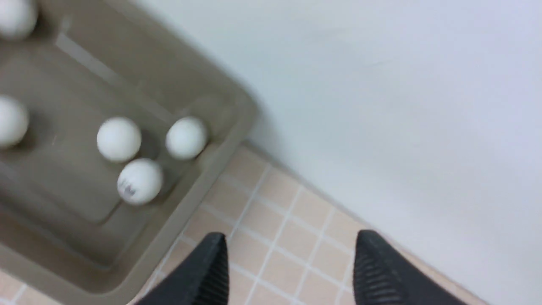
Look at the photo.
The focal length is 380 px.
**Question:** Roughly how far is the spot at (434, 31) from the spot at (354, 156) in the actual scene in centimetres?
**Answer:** 16.7

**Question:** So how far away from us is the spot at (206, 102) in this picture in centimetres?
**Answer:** 38.8

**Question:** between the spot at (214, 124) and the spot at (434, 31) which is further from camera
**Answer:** spot at (214, 124)

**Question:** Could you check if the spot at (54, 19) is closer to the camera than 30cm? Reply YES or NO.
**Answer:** NO

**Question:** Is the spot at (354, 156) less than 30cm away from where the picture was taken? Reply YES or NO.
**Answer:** NO

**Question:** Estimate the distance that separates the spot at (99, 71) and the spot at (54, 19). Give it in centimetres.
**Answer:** 6.5

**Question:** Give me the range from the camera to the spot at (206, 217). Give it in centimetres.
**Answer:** 41.9

